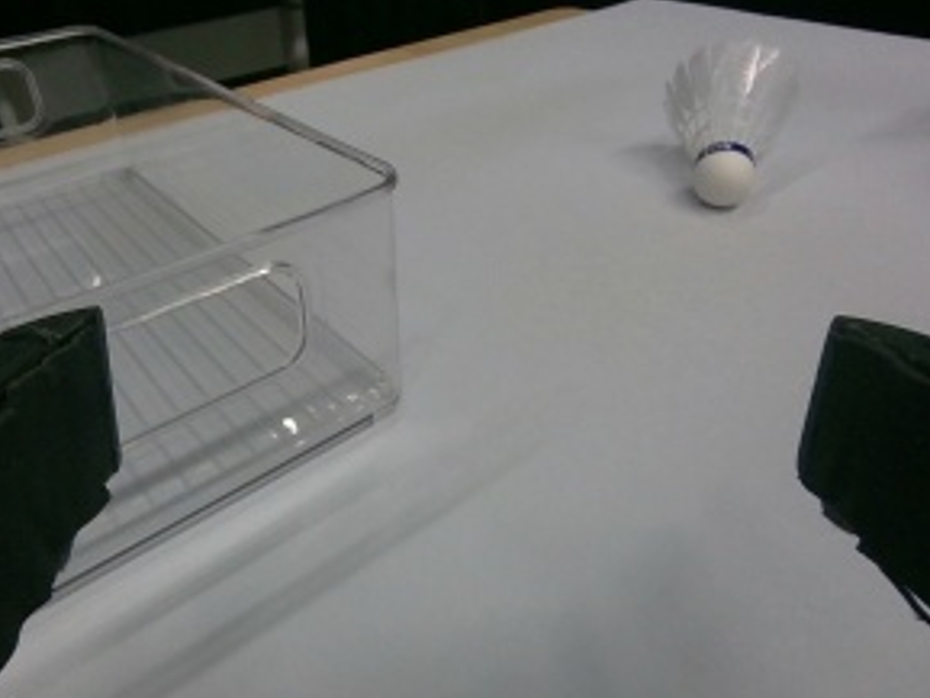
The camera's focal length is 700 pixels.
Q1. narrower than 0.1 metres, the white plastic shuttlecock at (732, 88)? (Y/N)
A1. Y

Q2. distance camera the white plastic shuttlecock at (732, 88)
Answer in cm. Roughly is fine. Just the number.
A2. 33

